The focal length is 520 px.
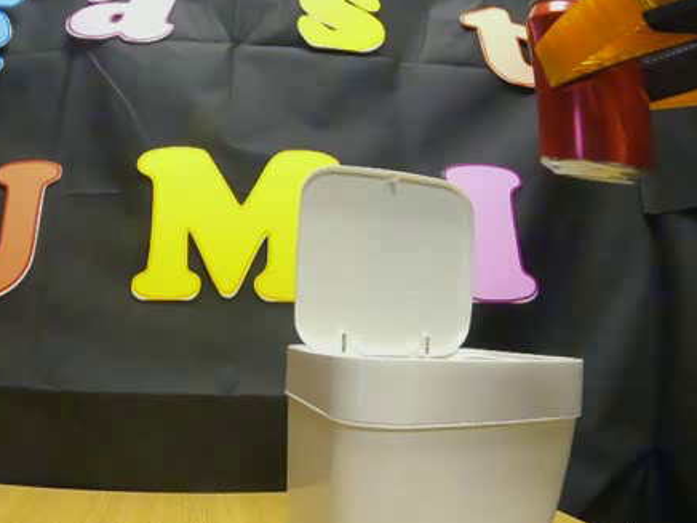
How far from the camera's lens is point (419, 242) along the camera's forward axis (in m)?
0.477

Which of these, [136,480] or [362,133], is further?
[362,133]

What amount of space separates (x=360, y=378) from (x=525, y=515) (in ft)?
0.513

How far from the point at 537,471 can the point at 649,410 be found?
2.359ft

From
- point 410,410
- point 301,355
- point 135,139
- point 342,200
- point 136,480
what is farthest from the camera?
point 135,139

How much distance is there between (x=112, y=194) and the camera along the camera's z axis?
0.739 meters

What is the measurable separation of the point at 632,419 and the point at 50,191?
3.590 feet

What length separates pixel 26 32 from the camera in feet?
2.559

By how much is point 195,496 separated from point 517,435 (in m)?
0.540

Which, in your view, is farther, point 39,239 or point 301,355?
point 39,239

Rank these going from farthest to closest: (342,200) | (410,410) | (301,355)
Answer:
(342,200)
(301,355)
(410,410)

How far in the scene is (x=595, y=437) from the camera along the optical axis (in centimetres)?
79.3

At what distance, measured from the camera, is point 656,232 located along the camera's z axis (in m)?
0.914

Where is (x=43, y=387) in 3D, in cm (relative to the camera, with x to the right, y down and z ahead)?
(-42.8, 19.0, 60.8)

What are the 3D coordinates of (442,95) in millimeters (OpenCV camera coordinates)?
(202, -389, 992)

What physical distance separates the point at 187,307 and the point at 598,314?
0.715 meters

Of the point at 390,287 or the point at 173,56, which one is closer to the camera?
the point at 390,287

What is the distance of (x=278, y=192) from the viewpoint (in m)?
0.823

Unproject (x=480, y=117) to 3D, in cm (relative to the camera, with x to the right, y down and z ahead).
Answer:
(28.4, -34.8, 101.9)

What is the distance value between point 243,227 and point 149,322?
221 mm

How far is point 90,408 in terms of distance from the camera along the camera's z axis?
0.621 meters

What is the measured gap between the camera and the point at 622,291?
874 mm

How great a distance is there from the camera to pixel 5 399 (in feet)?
1.915
